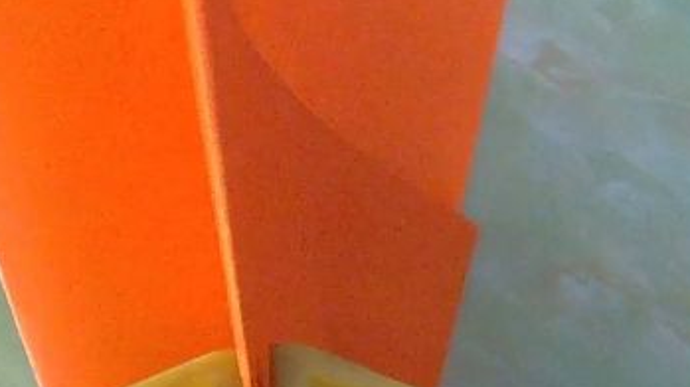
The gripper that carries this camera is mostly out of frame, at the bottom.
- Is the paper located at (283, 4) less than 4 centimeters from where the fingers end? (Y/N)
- N
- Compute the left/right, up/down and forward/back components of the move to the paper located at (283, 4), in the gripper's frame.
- right 0.4 centimeters, up 2.9 centimeters, forward 5.6 centimeters
